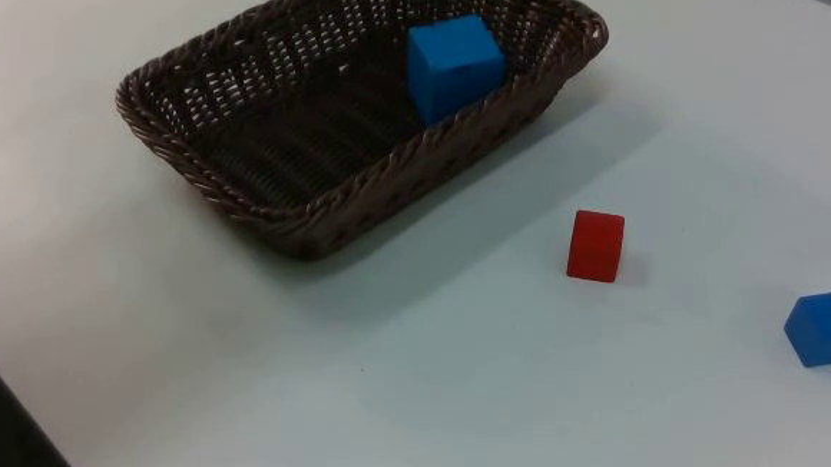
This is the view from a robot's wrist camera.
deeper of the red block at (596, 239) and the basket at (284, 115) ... basket
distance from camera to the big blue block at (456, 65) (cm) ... 55.9
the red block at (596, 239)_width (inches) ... 1.1
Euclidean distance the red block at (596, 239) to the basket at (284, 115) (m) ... 0.249
